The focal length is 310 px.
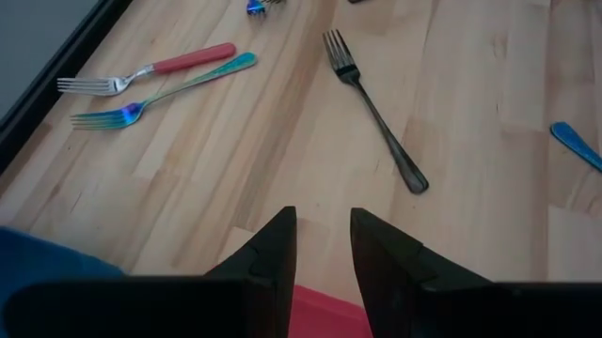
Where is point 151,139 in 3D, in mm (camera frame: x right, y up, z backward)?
(-160, 34, -321)

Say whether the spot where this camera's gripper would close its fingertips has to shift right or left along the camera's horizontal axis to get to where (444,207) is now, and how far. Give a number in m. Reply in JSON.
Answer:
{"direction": "right", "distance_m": 0.121}

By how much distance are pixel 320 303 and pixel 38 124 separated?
1.163ft

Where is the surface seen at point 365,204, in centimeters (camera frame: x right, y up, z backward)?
(5.9, -3.0, -28.6)

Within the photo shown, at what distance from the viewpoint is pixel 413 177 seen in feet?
0.954

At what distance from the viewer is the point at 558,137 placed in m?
0.304

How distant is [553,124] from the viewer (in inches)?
12.18

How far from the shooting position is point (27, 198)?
0.299 m

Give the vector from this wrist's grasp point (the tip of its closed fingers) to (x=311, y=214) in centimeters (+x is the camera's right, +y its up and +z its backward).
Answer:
(-0.2, -2.1, -17.4)

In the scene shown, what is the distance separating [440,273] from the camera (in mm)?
63

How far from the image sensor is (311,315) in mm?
249

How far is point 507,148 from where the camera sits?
0.303 metres

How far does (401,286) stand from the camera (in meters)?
0.068

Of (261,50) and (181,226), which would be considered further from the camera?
(261,50)

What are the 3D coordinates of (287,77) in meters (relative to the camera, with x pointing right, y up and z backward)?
(-0.018, 0.108, -0.347)

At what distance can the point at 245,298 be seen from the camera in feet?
0.117

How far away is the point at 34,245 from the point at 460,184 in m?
0.404

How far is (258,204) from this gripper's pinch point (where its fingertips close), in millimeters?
187

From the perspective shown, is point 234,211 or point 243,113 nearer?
point 234,211

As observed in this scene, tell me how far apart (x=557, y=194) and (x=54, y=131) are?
1.693 feet

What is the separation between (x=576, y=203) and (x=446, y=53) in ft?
0.661

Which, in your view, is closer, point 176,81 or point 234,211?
point 234,211

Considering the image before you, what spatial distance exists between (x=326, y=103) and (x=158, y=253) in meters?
0.223

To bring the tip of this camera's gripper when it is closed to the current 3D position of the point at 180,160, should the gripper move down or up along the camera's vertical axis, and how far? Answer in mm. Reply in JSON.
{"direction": "up", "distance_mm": 31}

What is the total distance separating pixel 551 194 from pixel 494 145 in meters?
0.067
